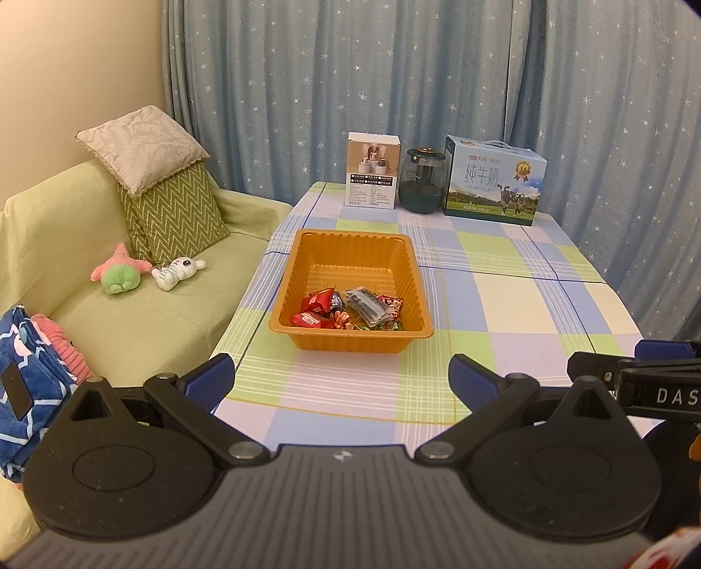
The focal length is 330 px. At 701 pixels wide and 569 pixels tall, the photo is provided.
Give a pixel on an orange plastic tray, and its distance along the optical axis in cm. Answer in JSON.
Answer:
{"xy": [350, 241], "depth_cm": 62.2}

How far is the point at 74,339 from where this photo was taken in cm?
82.4

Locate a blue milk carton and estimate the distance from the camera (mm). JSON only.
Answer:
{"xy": [494, 182], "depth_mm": 790}

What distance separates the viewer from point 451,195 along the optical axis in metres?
0.829

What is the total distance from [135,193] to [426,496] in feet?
4.080

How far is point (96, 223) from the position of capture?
97.0 centimetres

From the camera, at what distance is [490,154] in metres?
0.750

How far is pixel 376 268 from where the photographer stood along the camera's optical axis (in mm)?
641

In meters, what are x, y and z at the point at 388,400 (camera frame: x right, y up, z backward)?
(0.060, -0.160, -0.400)

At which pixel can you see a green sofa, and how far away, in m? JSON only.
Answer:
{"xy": [145, 314], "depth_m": 0.951}

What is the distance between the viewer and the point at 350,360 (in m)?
0.454

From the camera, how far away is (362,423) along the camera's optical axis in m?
0.372

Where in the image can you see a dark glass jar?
(423,182)

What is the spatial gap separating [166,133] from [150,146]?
0.389 ft

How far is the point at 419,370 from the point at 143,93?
168.1 cm

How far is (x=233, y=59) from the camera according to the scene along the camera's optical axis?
112.5 cm

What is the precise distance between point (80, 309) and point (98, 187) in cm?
46.3

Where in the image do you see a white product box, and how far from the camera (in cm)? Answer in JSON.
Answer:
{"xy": [373, 170], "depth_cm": 81.7}

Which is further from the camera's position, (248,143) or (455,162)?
(248,143)

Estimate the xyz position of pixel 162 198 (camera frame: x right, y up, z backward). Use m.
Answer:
(-0.694, 0.301, -1.104)

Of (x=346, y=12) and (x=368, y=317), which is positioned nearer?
(x=368, y=317)

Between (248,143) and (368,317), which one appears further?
(248,143)
